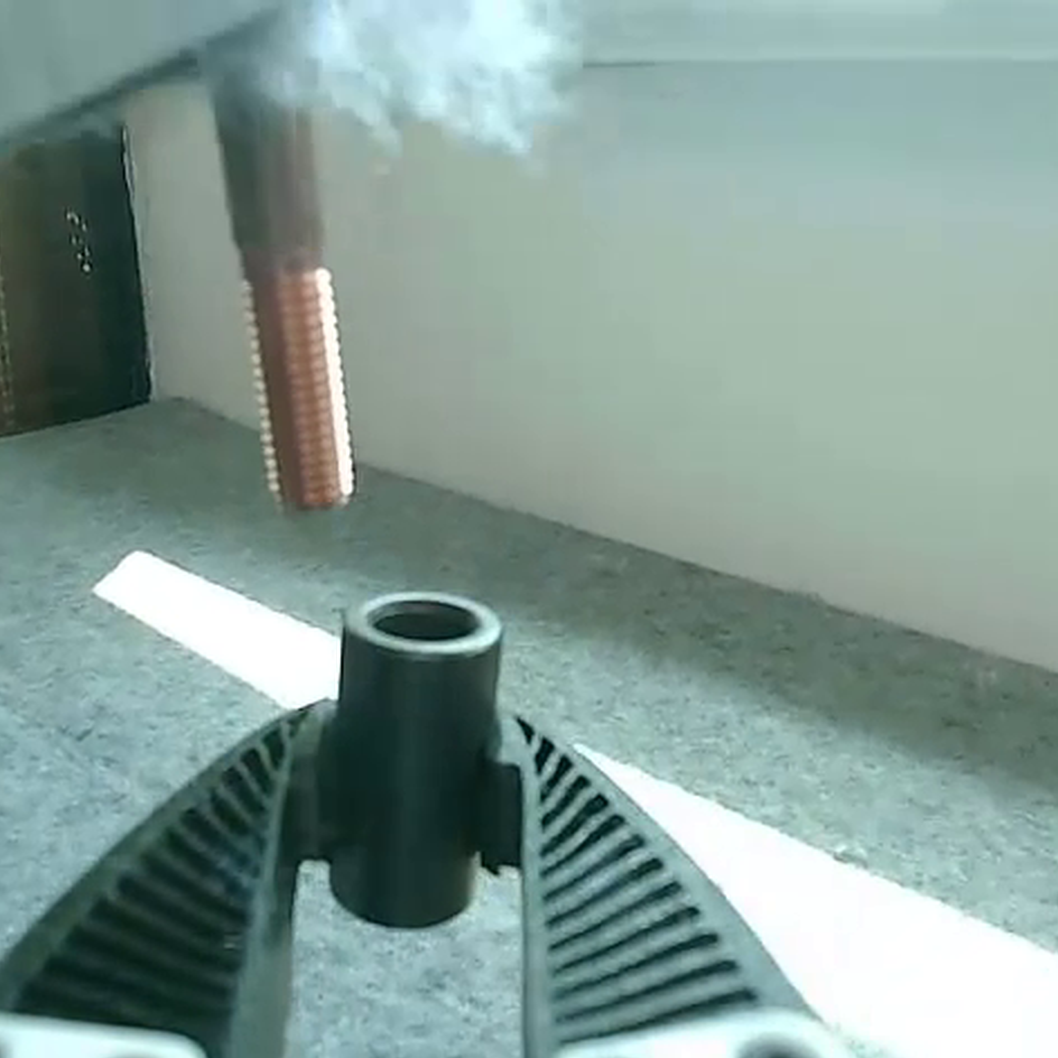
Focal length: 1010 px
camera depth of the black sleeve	4.4 inches
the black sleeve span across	0.7 inches
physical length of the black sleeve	1.5 inches
